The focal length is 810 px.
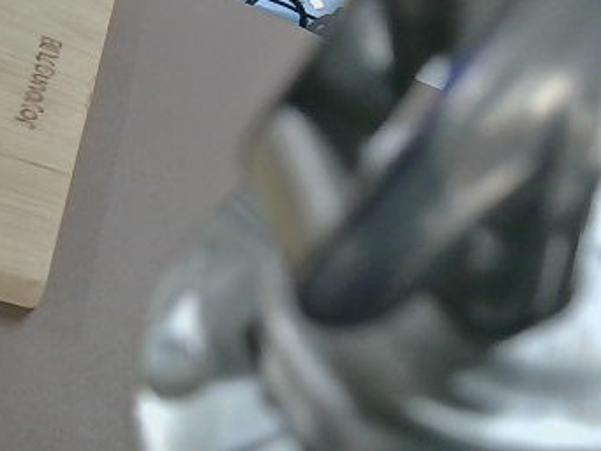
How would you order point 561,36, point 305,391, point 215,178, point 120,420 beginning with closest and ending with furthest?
point 561,36 < point 305,391 < point 120,420 < point 215,178

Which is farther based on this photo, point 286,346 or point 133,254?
point 133,254

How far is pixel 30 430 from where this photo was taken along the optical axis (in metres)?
0.293

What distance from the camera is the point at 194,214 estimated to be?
15.92 inches

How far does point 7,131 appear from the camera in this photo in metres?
0.363

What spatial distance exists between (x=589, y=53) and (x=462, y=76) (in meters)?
0.020

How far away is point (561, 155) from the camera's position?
0.132 metres

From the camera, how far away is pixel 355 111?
0.536 feet

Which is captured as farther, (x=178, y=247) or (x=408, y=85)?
(x=178, y=247)

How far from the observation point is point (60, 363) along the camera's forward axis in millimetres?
316

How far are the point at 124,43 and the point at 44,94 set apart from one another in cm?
9.5

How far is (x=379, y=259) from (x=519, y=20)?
4.5cm

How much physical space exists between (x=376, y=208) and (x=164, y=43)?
37.5cm

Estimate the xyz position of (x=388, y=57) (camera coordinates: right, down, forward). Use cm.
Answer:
(1.7, -3.2, 15.7)

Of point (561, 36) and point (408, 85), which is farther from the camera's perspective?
point (408, 85)

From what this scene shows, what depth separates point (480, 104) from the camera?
13.0cm

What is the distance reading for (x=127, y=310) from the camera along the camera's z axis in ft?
1.140

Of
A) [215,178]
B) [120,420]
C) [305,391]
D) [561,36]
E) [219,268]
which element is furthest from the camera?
[215,178]

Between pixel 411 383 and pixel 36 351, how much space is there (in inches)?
8.43

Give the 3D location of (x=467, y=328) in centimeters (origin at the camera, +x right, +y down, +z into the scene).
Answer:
(3.1, 1.9, 14.8)

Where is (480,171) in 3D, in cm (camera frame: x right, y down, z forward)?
(2.9, -0.9, 13.3)

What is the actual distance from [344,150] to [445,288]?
0.108ft

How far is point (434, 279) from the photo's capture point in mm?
145
